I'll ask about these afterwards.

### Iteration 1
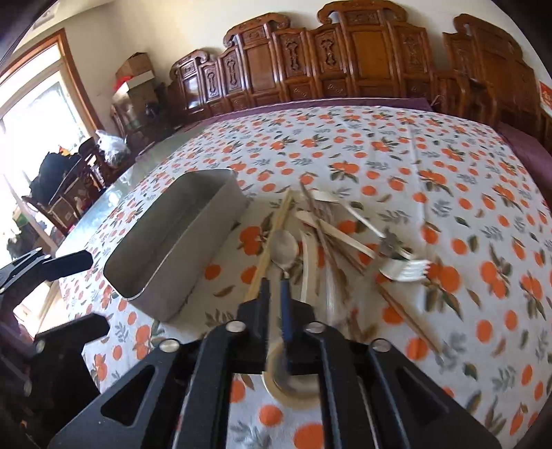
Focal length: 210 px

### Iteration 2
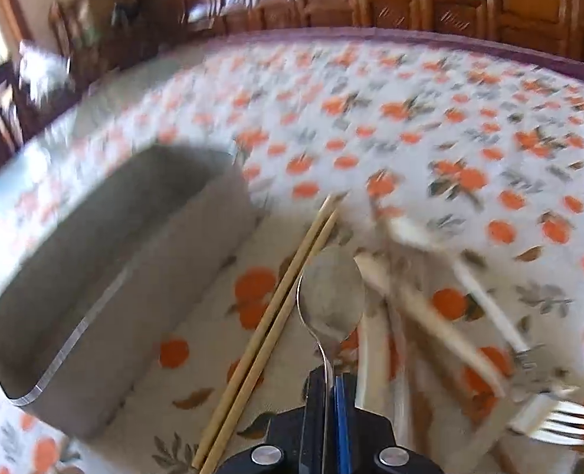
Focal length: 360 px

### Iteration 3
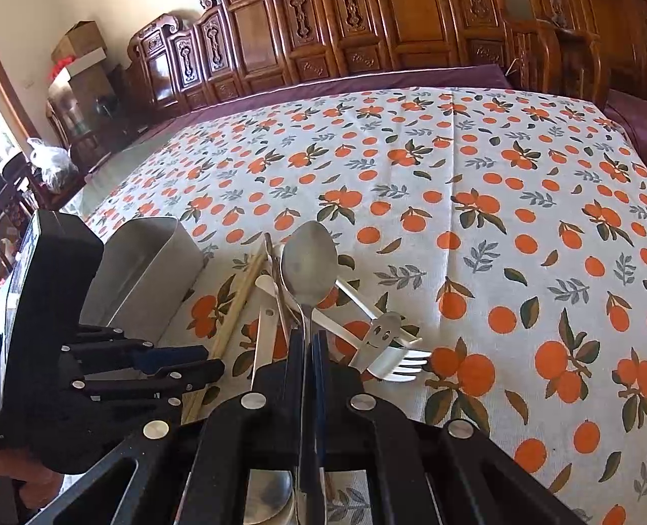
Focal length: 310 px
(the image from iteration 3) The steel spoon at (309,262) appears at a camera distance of 14.7 cm.
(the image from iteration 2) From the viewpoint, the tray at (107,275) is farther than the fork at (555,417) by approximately 14.7 cm.
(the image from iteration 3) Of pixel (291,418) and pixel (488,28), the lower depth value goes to pixel (291,418).
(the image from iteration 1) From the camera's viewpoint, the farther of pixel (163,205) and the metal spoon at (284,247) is pixel (163,205).
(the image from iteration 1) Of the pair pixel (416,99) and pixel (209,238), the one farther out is pixel (416,99).
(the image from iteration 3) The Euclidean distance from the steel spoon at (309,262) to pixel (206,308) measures 15.6 cm.
